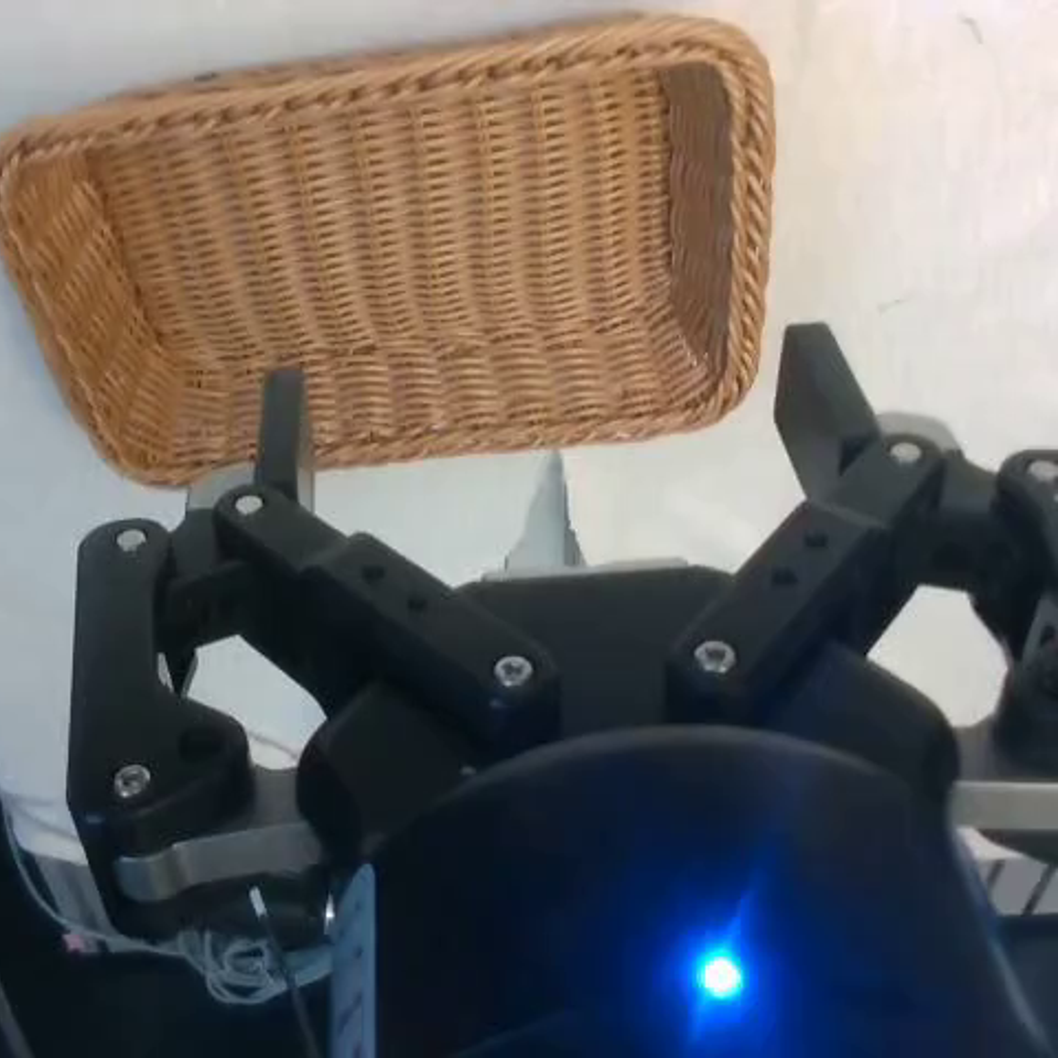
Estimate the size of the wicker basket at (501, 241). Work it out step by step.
True span ≈ 29.6 cm
Opposite edges: (31, 314), (769, 208)
Span in the image = √((769 − 31)² + (314 − 208)²) = 746 px
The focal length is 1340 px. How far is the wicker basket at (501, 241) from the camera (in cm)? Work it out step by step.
Depth = focal length × true span / span in the image = 1340 × 29.6 / 746 = 53.2 cm
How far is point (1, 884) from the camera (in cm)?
114.3
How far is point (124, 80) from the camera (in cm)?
54.8
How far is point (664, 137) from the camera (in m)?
0.55
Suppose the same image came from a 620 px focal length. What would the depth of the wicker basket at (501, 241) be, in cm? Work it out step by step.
Depth = focal length × true span / span in the image = 620 × 29.6 / 746 = 24.6 cm
